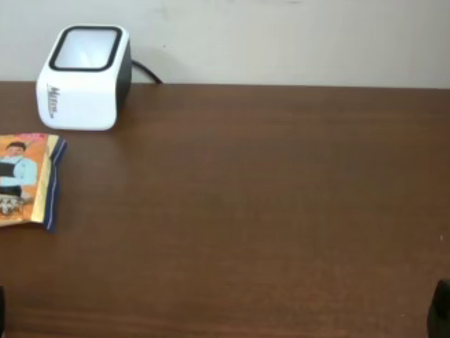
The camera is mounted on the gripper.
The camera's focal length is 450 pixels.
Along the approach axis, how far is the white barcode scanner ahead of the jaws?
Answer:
39.9 cm in the pointing direction.
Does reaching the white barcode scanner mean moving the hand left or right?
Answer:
For the white barcode scanner, it's left.
